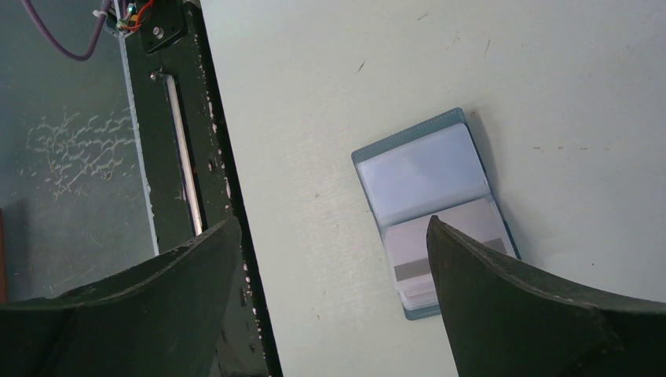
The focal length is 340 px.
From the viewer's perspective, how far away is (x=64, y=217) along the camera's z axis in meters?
0.489

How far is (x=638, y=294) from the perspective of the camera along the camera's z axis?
23.7 cm

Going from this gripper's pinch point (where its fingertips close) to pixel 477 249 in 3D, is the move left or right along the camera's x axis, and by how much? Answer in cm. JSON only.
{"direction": "right", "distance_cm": 4.6}

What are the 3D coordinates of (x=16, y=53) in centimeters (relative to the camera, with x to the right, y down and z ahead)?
(-54.6, -23.1, 57.3)

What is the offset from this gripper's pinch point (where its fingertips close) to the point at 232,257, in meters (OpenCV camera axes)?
(-0.040, 0.011, -0.012)

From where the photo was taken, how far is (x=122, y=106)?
0.458 meters

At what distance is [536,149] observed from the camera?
268 mm

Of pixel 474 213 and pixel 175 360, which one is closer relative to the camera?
pixel 175 360

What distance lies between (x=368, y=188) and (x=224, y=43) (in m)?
0.257

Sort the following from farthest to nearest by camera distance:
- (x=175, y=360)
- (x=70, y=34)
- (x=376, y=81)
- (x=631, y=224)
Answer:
(x=70, y=34)
(x=376, y=81)
(x=631, y=224)
(x=175, y=360)

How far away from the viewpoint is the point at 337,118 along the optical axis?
1.106 feet

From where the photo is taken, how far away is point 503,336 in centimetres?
8.2

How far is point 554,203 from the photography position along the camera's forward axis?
26.1 centimetres

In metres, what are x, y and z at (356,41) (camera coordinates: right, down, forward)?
(0.020, -0.147, 0.336)

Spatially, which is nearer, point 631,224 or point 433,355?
point 631,224

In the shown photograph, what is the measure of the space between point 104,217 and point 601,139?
1.823 feet

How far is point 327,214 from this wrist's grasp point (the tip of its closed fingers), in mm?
185

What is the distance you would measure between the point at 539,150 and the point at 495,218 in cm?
6.7

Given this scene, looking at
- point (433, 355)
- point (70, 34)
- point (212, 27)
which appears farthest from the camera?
point (70, 34)

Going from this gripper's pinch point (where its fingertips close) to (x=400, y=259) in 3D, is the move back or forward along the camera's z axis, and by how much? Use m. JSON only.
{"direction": "forward", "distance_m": 0.129}

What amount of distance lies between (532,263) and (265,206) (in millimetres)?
252

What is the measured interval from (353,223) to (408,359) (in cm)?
12.8

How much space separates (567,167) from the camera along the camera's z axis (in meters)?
0.259

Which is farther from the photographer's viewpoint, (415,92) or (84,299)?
(415,92)

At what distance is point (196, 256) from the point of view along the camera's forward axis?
10.1cm

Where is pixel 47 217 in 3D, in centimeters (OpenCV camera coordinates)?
(-43.5, 4.3, 50.5)

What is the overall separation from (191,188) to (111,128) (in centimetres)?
17.2
